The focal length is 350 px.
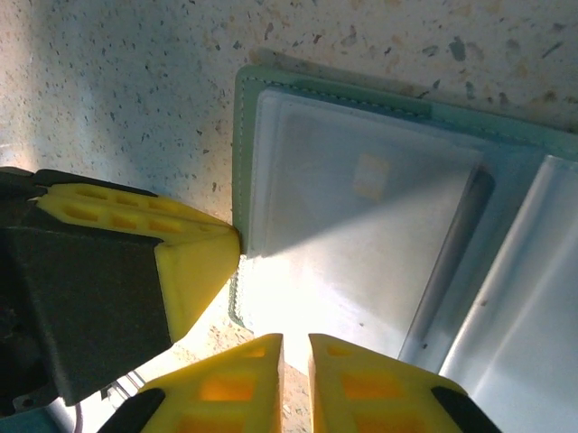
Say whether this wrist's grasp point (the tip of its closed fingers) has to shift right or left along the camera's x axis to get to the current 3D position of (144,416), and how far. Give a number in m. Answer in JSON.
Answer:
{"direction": "left", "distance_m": 0.024}

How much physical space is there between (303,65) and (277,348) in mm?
77

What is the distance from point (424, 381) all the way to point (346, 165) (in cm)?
5.3

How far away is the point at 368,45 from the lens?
8.9cm

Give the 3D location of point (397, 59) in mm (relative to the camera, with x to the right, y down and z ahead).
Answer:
(26, -39, 86)

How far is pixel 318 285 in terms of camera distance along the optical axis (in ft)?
0.371

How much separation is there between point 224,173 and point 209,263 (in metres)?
0.038

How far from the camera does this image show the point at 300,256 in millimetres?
114

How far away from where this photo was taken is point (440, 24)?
0.257 ft

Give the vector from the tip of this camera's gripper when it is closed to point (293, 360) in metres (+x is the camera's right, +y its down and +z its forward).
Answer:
(0.000, 0.019, 0.042)

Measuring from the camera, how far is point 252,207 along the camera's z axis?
4.76 inches

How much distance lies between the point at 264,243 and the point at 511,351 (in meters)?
0.077

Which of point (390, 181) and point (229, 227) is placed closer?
point (390, 181)

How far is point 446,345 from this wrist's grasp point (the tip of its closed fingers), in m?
0.041

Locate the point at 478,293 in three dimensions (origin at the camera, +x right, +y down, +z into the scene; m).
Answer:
(0.046, 0.018, 0.085)

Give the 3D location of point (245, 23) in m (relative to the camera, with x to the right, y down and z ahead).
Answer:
(-0.014, -0.061, 0.109)

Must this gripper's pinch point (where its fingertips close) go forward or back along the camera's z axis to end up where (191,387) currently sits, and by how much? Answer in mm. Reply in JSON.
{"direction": "back", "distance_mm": 27}

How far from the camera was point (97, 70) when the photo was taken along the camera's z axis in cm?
16.7

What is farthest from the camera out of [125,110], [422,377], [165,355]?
[165,355]

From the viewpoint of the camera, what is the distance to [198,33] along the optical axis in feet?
0.398

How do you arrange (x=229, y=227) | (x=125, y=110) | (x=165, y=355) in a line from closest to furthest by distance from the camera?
(x=229, y=227)
(x=125, y=110)
(x=165, y=355)

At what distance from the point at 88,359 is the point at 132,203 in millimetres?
52

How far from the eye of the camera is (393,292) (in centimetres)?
9.8

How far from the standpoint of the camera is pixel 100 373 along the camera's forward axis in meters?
0.103

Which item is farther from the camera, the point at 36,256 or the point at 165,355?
the point at 165,355

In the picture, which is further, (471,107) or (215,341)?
(215,341)

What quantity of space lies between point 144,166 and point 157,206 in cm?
5.0
